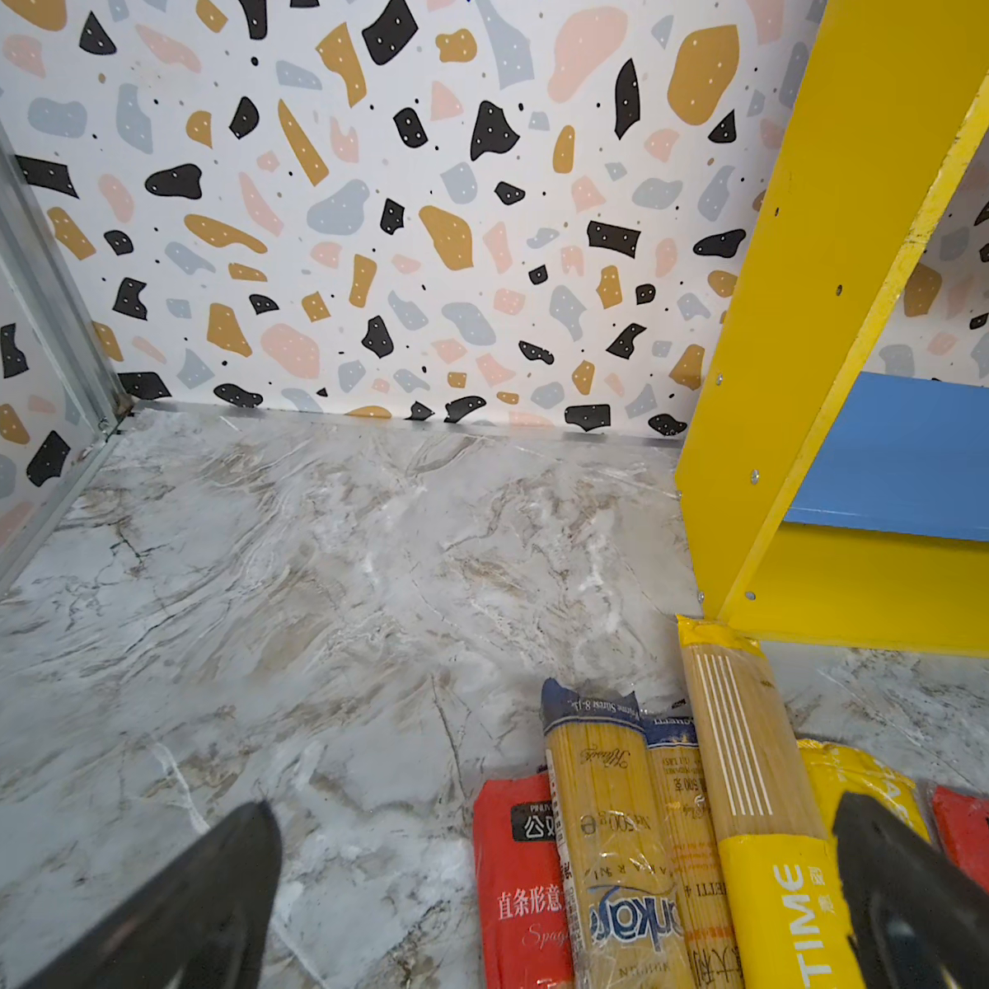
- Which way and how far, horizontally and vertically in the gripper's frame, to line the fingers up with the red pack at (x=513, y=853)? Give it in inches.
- You'd move 1.0 inches left and 8.5 inches down.
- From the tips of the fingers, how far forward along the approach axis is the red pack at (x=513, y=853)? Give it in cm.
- Around 14.6 centimeters to go.
